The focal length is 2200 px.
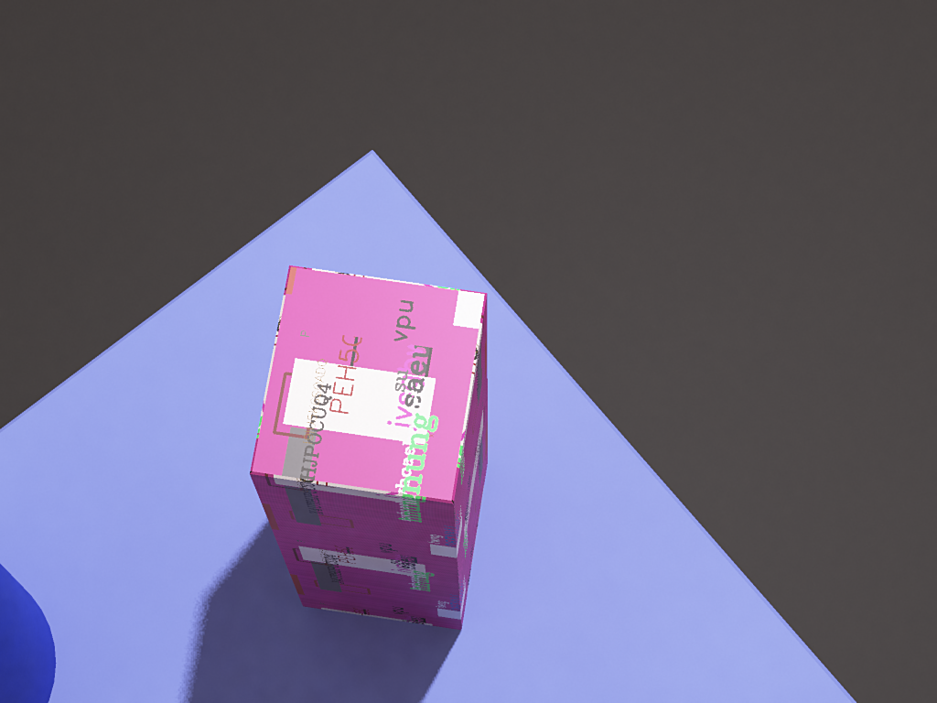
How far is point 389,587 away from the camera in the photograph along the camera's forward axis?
0.865 metres

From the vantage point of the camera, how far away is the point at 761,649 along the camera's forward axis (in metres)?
0.924

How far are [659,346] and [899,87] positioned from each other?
0.298m

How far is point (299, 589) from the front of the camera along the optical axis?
0.898m

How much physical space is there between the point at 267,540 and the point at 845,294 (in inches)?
34.92

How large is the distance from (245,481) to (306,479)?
0.756 ft

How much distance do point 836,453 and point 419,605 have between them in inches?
33.70

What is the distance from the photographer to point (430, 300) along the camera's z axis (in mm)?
741

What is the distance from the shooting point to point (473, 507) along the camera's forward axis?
87.3 centimetres

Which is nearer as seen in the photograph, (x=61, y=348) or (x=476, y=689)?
(x=476, y=689)

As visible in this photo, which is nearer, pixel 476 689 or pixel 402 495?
pixel 402 495

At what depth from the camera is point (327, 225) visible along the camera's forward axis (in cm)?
98.5

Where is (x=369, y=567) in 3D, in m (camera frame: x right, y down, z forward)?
(-0.038, 0.082, 0.836)

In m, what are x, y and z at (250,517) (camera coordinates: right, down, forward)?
(-0.093, 0.071, 0.944)

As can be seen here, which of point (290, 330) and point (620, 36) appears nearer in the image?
point (290, 330)

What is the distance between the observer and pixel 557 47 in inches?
70.85

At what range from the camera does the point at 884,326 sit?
1722 millimetres
